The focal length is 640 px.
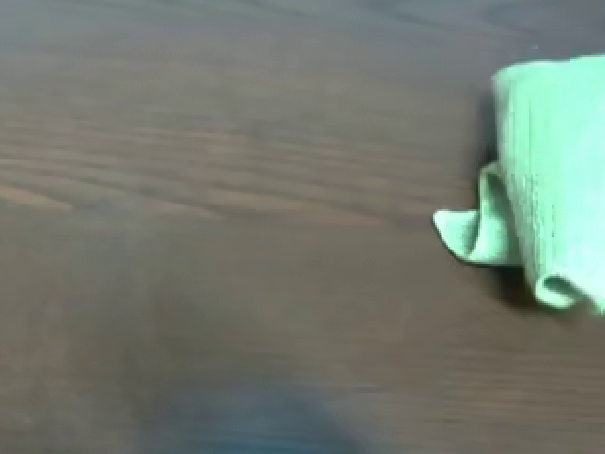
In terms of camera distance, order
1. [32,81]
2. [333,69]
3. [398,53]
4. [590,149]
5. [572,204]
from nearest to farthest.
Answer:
1. [572,204]
2. [590,149]
3. [32,81]
4. [333,69]
5. [398,53]

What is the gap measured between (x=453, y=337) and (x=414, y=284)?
0.032 meters

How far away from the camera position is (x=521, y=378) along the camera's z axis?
284 mm

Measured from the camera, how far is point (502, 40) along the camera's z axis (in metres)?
0.512

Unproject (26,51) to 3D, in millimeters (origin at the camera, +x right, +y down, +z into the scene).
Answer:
(-174, -111, 388)

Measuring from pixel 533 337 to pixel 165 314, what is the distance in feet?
0.543

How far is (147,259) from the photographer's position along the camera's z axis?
287 mm

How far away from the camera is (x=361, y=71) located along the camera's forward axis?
1.455ft

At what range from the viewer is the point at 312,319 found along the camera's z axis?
28.2cm

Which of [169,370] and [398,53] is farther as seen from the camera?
[398,53]

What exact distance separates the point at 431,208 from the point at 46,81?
23.5 cm

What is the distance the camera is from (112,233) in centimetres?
29.4

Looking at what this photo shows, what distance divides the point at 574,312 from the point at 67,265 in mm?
237

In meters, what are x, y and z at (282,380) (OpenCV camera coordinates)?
(-0.009, 0.062, 0.256)

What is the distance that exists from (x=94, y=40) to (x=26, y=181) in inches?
5.67

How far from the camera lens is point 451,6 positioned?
540mm

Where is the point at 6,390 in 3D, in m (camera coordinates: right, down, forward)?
(-0.113, 0.062, 0.225)

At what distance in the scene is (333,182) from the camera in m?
0.353

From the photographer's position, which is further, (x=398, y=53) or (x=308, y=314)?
(x=398, y=53)

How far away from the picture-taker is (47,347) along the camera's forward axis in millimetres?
243

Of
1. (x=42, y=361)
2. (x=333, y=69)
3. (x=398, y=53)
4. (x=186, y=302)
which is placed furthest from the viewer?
(x=398, y=53)

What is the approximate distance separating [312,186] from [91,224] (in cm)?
11.9

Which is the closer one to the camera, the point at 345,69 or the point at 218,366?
the point at 218,366
